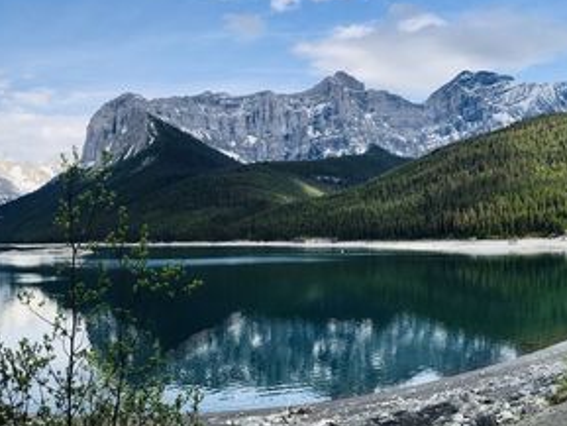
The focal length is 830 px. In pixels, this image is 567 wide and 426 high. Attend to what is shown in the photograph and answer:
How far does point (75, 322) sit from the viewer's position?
11.9 m

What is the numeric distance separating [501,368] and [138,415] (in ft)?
141

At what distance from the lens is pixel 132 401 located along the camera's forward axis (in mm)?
12775

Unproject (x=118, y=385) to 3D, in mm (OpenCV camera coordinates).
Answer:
(-2454, 2560, 12201)

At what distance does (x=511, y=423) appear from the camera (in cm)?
3378

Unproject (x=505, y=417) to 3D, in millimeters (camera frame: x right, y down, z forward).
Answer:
(9018, 8378, 35307)

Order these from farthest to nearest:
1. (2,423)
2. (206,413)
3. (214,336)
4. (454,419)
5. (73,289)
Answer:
(214,336) > (206,413) > (454,419) > (73,289) > (2,423)

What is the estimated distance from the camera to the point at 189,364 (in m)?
62.4

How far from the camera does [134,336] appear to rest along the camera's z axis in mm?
13041

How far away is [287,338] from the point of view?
75300mm

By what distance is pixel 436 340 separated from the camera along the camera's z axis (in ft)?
236

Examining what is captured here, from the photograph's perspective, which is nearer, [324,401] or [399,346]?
[324,401]

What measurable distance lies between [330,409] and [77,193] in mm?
33309

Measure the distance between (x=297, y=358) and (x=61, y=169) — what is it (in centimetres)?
5446

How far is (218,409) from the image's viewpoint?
4760 cm

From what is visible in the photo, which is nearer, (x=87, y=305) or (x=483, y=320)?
(x=87, y=305)

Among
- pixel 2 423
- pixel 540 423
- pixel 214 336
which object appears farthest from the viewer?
pixel 214 336

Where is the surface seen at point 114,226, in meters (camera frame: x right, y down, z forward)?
(-2.55, 0.20, 12.37)

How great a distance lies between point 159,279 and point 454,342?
200ft

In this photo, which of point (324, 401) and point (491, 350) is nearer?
point (324, 401)

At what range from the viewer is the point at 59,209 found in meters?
12.4

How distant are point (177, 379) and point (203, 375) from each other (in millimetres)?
2802

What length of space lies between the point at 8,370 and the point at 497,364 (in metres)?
49.9
